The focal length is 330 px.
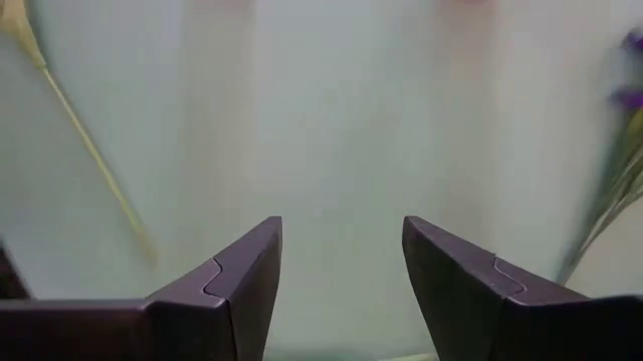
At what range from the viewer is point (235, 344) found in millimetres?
61

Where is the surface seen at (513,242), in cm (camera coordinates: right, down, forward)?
(18.1, 6.0, 30.1)

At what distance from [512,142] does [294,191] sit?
0.211 meters

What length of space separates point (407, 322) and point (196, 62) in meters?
0.310

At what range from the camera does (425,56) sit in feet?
1.013

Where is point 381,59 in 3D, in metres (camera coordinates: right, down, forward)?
(0.058, -0.113, 0.308)

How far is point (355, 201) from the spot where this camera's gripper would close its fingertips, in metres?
0.193

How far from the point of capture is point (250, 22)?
0.306 metres

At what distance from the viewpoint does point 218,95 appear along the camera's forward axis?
30.1 cm

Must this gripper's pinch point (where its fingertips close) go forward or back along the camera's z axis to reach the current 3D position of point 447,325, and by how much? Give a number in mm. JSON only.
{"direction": "back", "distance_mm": 30}

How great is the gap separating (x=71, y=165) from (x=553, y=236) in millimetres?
451

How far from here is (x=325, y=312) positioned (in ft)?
0.970

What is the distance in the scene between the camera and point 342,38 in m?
0.308

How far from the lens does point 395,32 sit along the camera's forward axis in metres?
0.309

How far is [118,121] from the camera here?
0.976 ft

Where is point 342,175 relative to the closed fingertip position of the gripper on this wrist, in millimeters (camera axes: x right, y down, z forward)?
(10, -21, 193)

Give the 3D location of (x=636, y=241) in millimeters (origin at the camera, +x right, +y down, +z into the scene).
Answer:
(297, 59, 302)

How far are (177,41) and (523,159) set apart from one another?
1.133ft

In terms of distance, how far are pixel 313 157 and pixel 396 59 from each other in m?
0.122

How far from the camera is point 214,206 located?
11.68 inches

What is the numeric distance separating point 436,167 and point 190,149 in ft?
0.751

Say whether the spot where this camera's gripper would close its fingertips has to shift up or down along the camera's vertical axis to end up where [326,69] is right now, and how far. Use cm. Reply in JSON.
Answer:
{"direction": "up", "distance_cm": 12.1}
